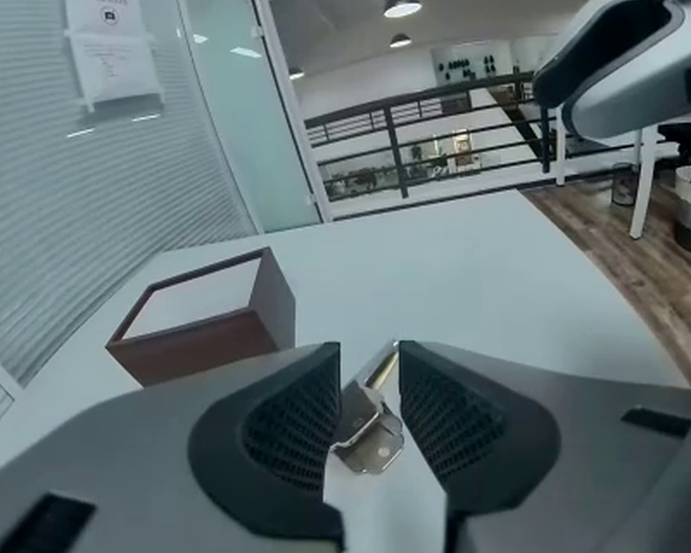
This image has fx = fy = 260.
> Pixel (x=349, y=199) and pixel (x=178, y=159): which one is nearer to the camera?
pixel (x=178, y=159)
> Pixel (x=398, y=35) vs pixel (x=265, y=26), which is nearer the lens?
pixel (x=265, y=26)
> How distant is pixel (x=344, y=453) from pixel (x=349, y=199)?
2.55 metres
